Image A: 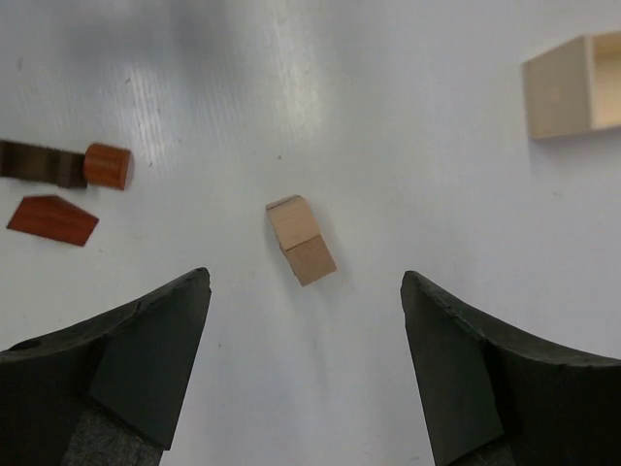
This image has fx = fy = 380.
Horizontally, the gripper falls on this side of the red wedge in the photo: right
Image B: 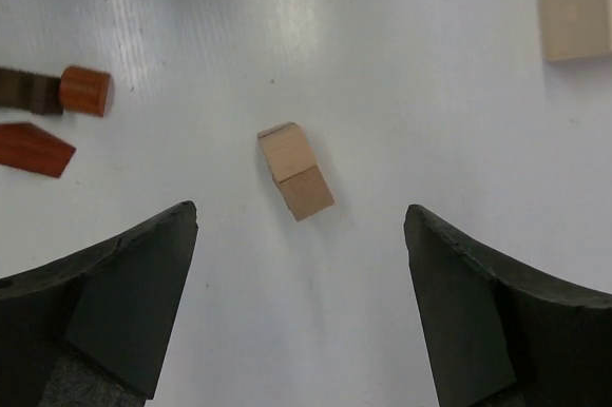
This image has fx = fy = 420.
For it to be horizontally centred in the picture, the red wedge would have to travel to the right.
